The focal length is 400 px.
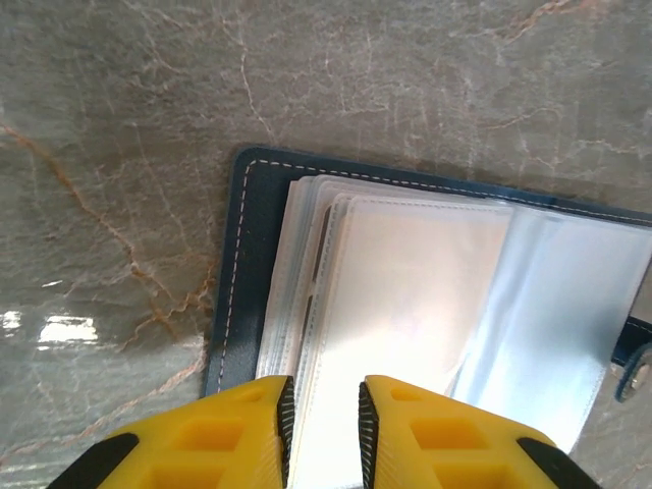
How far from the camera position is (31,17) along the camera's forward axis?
71 millimetres

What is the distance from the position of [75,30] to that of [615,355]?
0.196m

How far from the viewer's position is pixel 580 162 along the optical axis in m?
0.135

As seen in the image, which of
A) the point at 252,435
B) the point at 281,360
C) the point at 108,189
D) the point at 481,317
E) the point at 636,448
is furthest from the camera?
the point at 636,448

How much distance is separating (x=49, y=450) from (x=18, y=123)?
80 mm

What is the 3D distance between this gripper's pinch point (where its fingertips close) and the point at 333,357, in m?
0.015

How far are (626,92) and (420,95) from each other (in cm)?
8.1

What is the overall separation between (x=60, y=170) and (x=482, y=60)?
4.18 inches

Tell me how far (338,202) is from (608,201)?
0.117m

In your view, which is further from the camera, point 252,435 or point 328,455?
point 328,455

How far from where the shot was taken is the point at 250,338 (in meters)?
0.109

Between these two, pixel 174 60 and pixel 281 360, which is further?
pixel 281 360

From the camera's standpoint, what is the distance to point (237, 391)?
0.080 m

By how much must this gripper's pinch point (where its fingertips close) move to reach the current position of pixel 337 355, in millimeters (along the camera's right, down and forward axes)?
(3, -5, 14)

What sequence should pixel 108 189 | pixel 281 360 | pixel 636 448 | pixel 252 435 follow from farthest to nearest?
pixel 636 448, pixel 281 360, pixel 108 189, pixel 252 435

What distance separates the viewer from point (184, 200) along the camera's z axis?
0.301 feet

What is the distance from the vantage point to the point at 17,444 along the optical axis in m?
0.097

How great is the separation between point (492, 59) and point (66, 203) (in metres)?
0.112

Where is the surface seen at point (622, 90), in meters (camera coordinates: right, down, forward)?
(0.100, -0.051, 0.131)

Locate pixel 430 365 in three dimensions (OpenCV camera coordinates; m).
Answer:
(0.034, 0.037, 0.124)

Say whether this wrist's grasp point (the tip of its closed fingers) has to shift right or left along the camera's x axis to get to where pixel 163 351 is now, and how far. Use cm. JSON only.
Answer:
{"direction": "left", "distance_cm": 4.2}

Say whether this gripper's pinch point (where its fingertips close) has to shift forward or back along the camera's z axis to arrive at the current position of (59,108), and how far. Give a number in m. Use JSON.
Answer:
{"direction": "back", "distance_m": 0.017}

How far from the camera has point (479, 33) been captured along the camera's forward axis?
104 millimetres

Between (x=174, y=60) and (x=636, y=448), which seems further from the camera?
(x=636, y=448)

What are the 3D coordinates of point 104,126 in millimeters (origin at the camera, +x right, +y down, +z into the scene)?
(-44, -24, 81)

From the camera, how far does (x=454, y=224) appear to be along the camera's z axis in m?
0.108

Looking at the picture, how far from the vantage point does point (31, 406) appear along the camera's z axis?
0.312 feet
